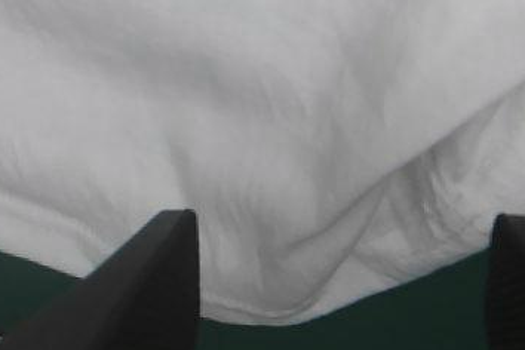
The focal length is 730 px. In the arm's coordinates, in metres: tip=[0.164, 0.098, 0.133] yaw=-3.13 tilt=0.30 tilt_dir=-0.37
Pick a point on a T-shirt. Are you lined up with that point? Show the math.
T-shirt: at (248, 3)
Spot straight below the gripper: (398, 163)
Gap right in the picture: about -0.040 m
Gap up in the picture: about 0.033 m
Picture right, in the arm's axes = (cos(yaw), sin(yaw)) = (cos(-3.13), sin(-3.13)) = (-1.000, -0.012)
Picture up, in the arm's axes = (-sin(yaw), cos(yaw)) = (0.012, -1.000)
Move = gap right * picture right + gap up * picture up = -0.040 * (-1.000, -0.012) + 0.033 * (0.012, -1.000) = (0.040, -0.033) m
New position = tip + move = (0.164, 0.098) + (0.040, -0.033) = (0.204, 0.065) m
Distance to move = sqrt(0.040^2 + (-0.033)^2) = 0.052 m
Lined up (within 0.02 m)? 0.052 >= 0.02, so no
